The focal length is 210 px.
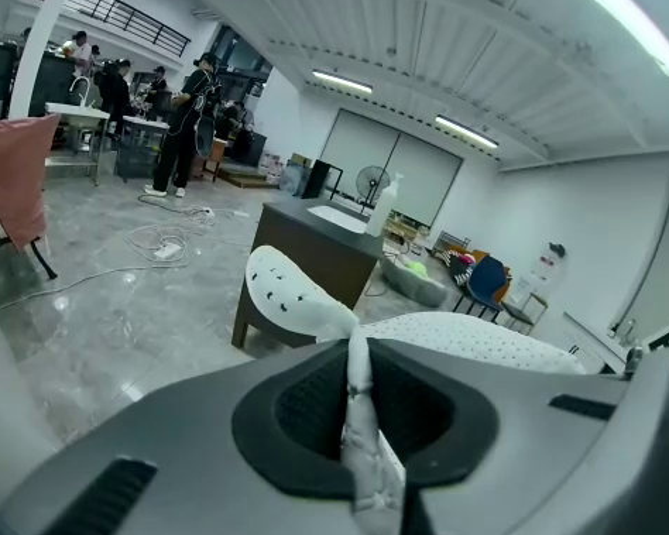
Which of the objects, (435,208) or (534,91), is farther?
(435,208)

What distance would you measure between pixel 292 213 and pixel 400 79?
3464 millimetres

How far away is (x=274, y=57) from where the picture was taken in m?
2.97

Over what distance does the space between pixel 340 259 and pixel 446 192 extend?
491.1cm

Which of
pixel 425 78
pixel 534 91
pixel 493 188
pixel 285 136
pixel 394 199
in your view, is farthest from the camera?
pixel 285 136

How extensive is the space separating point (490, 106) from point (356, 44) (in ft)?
7.48

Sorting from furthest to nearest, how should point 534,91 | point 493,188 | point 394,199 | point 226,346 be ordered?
point 493,188, point 534,91, point 226,346, point 394,199

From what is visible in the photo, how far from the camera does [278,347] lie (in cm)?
115.4

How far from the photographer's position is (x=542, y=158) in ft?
7.65

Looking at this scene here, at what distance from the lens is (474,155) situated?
396.6cm

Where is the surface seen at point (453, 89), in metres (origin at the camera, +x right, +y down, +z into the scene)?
(1.792, -2.698, 2.270)

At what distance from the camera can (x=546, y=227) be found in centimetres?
228.4

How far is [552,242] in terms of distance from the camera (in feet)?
6.93

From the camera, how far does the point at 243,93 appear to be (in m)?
4.76

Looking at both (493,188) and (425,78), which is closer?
(425,78)

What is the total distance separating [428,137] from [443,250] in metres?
2.78

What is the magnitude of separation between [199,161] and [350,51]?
3.08 metres

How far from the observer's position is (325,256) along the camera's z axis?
760 mm

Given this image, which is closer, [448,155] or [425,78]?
[425,78]

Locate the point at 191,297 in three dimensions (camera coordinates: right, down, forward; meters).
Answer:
(-0.862, 0.195, 1.183)

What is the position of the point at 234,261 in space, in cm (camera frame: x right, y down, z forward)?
(-82.0, -3.4, 169.9)

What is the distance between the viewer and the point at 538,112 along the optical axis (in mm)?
1619

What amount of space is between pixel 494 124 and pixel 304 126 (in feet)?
13.77
